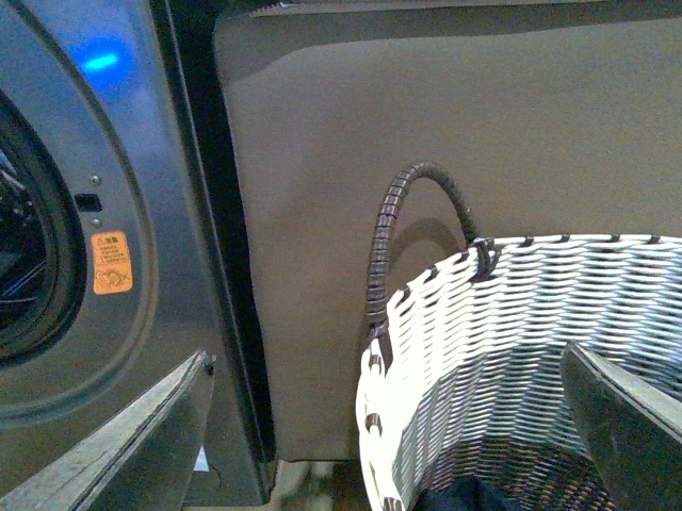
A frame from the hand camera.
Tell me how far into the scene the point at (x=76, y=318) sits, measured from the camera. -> It's about 40.9cm away.
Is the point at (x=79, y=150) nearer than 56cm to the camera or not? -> Yes
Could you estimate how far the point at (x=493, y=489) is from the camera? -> 45.5cm from the camera.
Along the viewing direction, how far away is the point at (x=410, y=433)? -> Its depth is about 35.6cm.
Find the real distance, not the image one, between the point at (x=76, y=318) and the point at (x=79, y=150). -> Best guess: 17.5cm.
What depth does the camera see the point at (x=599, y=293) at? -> It's 38.1cm away.
